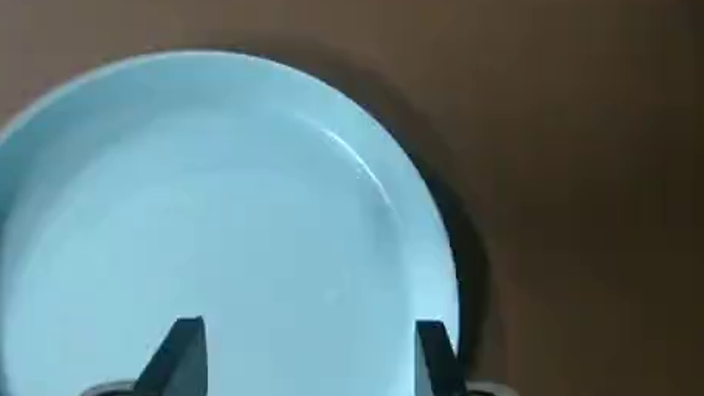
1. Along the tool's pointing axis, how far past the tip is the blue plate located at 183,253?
0.064 m.
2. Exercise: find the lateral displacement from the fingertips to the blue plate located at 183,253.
0.051 m left.
